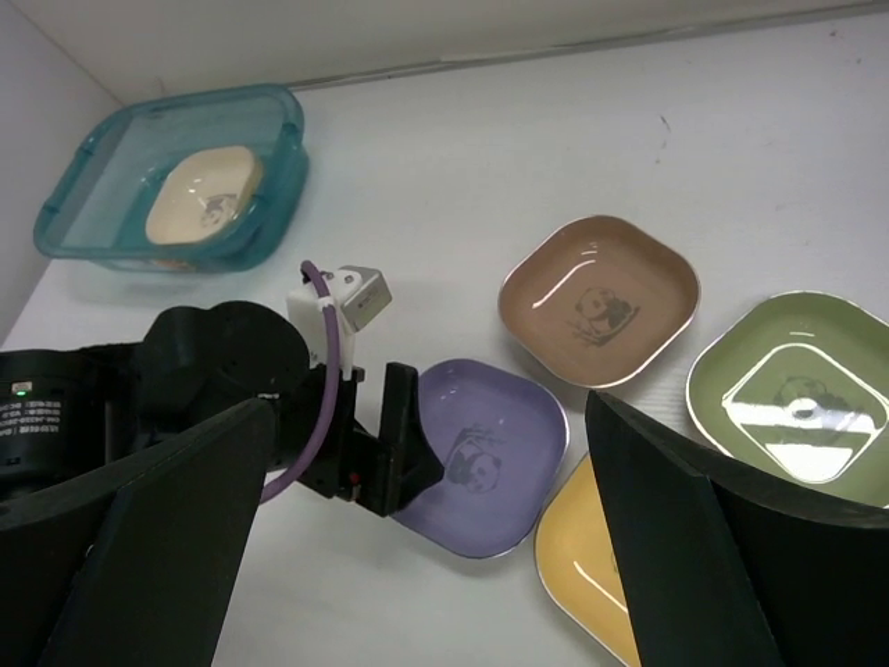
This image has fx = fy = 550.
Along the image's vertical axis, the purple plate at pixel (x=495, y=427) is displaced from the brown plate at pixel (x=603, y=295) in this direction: down.
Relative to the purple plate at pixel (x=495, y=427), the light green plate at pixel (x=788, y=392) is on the right in the image.
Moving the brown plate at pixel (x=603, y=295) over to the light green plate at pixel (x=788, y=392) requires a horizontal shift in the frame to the right.
